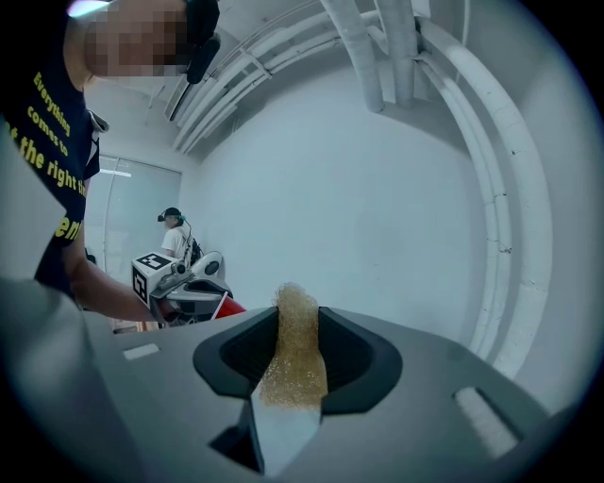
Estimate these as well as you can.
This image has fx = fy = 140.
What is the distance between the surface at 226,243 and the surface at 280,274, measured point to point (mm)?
approximately 797 mm
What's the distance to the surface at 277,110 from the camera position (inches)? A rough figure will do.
approximately 45 in
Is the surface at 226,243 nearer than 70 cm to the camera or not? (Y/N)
N
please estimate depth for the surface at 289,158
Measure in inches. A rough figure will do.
approximately 41 in
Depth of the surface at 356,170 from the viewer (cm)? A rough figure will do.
approximately 78 cm
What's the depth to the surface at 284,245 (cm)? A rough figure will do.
approximately 104 cm
